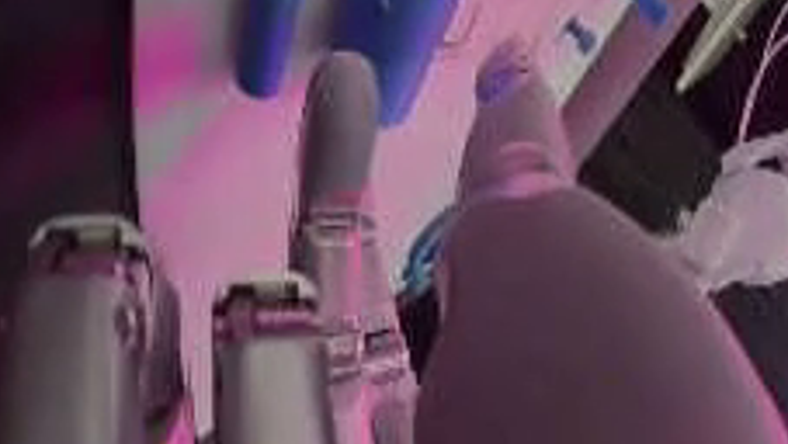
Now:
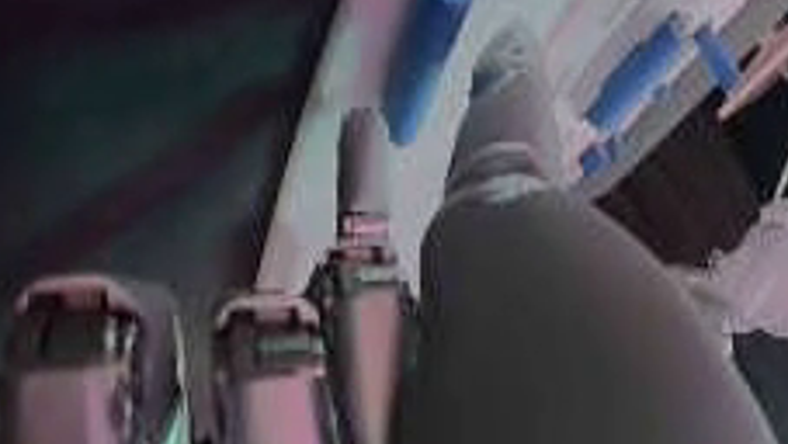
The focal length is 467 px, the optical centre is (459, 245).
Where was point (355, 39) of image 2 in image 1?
out of view
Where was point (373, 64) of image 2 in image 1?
[198, 6]
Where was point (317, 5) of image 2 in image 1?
out of view
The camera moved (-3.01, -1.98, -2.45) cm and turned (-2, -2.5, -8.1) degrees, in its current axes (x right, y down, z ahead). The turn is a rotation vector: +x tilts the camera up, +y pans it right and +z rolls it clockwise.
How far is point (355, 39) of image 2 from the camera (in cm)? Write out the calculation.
Same point in image 1: out of view, so can't triangulate
Depth ≈ 11.5 cm
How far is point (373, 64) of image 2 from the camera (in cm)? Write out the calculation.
Same point in image 1: (198, 6)
Lens distortion: too large to triangulate
Depth ≈ 12.9 cm
